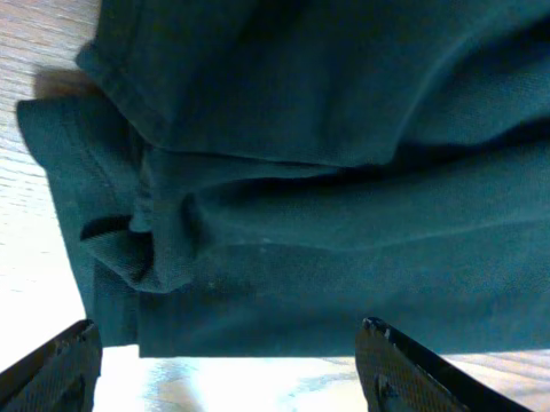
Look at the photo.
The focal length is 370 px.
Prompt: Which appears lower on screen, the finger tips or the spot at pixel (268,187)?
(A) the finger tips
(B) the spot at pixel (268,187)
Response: A

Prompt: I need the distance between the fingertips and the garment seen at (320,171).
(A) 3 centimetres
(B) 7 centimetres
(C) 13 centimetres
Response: B

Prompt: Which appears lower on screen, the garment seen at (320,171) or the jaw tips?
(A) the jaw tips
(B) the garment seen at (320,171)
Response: A

